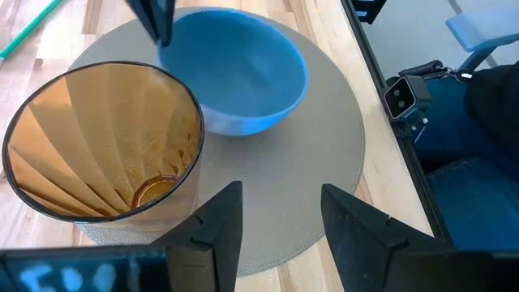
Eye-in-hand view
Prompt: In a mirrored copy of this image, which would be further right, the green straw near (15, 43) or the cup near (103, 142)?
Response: The green straw

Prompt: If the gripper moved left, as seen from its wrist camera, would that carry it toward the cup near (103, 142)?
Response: Yes

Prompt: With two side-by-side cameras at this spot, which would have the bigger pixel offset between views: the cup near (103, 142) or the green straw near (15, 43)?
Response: The cup

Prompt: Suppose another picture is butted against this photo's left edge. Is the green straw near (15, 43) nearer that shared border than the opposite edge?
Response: Yes

